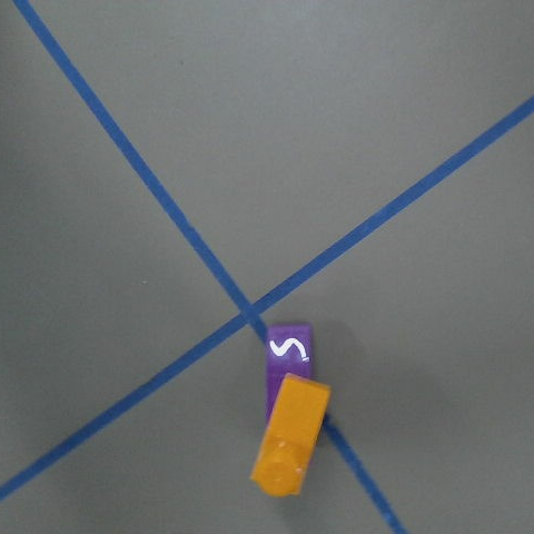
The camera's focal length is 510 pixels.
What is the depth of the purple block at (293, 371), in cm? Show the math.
Real size: about 3.1 cm
Edge pixels: (266, 371), (310, 371)
Apparent size = 310 - 266 = 44 px
Distance = focal length * real size / apparent size = 510 * 3.1 / 44 = 35.9 cm
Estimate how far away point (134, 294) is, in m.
0.40
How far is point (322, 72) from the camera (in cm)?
38.8
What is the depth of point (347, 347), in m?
0.39
